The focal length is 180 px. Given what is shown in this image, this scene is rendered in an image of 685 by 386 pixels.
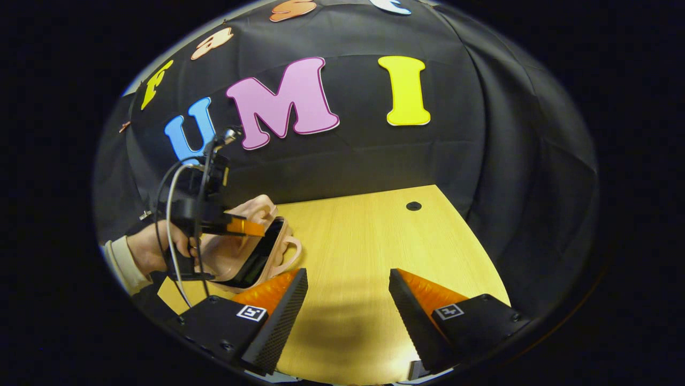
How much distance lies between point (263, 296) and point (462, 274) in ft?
1.33

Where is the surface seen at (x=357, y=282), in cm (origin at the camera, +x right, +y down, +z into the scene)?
(3.4, 22.0, 35.2)

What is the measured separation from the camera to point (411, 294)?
9.4 centimetres

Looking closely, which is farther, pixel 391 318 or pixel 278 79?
pixel 278 79

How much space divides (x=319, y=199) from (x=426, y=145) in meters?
0.50

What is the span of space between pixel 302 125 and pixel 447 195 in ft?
2.29

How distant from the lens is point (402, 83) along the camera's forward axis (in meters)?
0.41

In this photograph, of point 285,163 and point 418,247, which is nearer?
point 418,247

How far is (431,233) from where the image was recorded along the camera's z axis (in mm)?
445

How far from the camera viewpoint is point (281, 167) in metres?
0.60

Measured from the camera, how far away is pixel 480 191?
622 mm

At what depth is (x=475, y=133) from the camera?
50.3 cm

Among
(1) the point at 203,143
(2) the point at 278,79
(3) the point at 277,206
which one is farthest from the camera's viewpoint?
(3) the point at 277,206

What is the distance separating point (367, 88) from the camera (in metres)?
0.43

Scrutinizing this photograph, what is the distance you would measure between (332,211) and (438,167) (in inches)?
18.78

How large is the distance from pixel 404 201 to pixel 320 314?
511 millimetres

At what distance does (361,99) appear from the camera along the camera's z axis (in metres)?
0.45

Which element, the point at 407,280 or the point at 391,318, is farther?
the point at 391,318

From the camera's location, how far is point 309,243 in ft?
1.67

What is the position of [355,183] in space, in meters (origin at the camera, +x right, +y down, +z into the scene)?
(0.049, -0.066, 0.665)

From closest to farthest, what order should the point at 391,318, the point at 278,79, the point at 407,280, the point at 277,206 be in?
the point at 407,280 < the point at 391,318 < the point at 278,79 < the point at 277,206

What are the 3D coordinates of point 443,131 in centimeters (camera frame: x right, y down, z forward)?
(37.7, -28.4, 51.7)

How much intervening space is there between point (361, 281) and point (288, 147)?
51.3 cm
